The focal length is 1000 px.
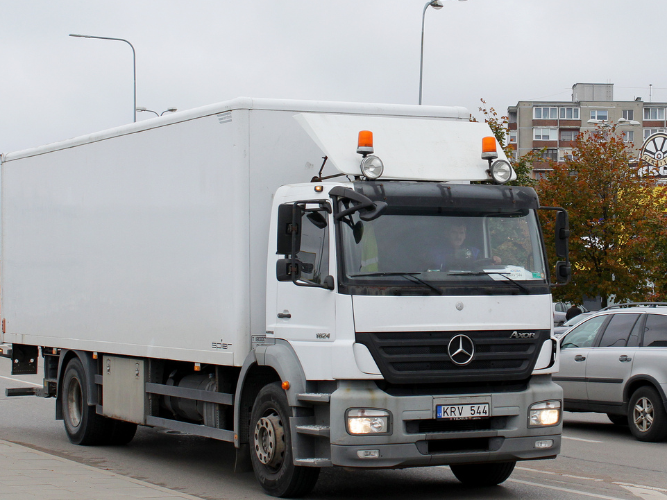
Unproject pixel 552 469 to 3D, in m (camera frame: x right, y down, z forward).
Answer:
(2.12, 2.14, 9.73)

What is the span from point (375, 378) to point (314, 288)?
86 cm

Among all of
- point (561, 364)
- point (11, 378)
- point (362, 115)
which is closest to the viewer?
point (362, 115)

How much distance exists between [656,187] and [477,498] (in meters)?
26.8

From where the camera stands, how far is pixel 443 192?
780 cm

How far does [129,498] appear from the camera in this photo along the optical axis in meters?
7.46

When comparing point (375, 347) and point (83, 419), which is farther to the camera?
point (83, 419)

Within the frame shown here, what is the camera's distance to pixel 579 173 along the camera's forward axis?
29.3 m

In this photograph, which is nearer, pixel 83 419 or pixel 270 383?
pixel 270 383

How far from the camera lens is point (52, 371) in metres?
12.3

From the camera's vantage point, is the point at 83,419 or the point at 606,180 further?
the point at 606,180

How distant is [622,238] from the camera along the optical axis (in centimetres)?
2849

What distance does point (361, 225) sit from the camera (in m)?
7.48

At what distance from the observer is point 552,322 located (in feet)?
26.4

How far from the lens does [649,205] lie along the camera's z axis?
29090mm

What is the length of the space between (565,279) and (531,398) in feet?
3.67

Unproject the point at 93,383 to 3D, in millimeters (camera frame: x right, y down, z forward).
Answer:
(-2658, 1475, 10950)

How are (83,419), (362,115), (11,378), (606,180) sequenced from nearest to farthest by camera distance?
(362,115), (83,419), (11,378), (606,180)

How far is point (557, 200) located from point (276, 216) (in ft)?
72.9

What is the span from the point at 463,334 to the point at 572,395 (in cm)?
637

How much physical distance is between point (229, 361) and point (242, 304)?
0.51m

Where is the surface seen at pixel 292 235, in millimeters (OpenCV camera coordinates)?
(-315, -112, 7671)

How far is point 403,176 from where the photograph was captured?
7920 millimetres
